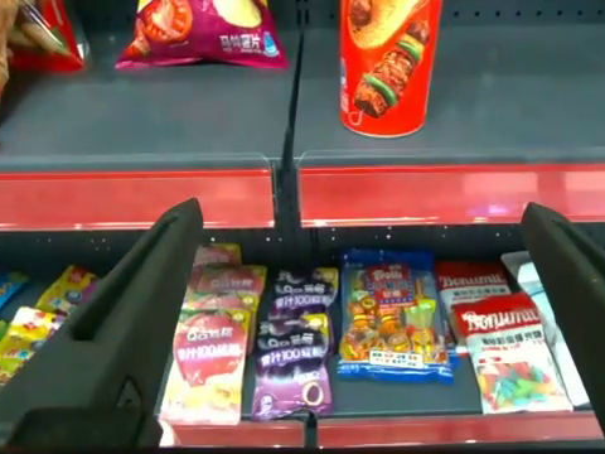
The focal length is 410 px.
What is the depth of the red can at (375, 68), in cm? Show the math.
Actual size: about 5.8 cm
Edge pixels: (343, 68), (431, 68)
Apparent size = 431 - 343 = 88 px
Depth = focal length * actual size / apparent size = 410 * 5.8 / 88 = 27.0 cm
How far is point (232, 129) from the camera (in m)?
0.304
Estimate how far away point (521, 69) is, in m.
0.375
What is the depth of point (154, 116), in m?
0.323
